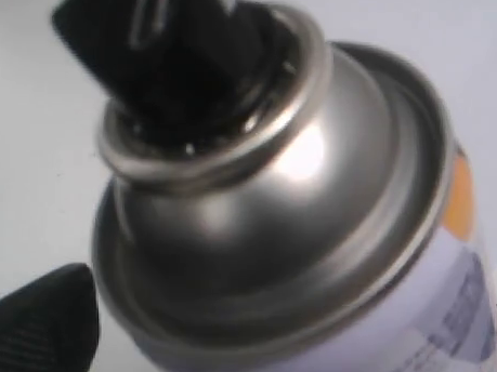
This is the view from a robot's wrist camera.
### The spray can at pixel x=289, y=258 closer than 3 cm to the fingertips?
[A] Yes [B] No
[B] No

